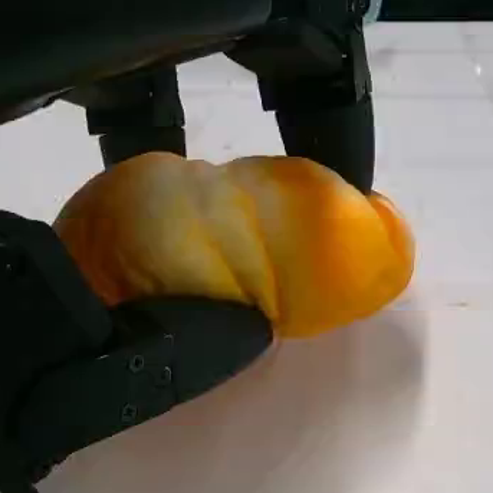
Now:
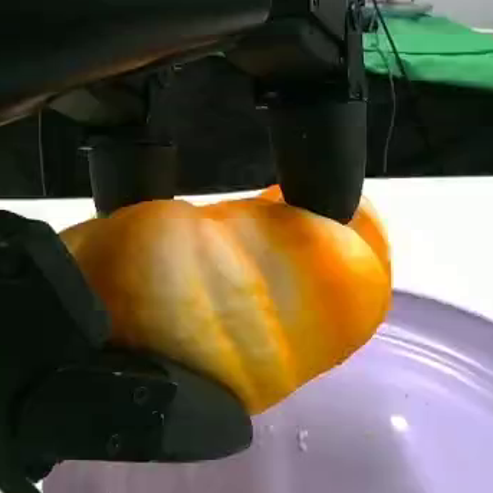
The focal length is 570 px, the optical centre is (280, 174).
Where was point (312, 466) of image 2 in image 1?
out of view
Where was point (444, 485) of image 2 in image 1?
out of view
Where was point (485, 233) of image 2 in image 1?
out of view
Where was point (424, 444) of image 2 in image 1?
out of view
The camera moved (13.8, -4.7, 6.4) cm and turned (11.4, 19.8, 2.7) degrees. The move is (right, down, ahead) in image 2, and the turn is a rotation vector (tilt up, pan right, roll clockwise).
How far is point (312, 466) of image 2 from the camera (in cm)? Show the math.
In image 1: out of view, so can't triangulate
Estimated depth ~ 21.2 cm
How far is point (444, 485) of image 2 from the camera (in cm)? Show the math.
In image 1: out of view, so can't triangulate
Estimated depth ~ 20.6 cm
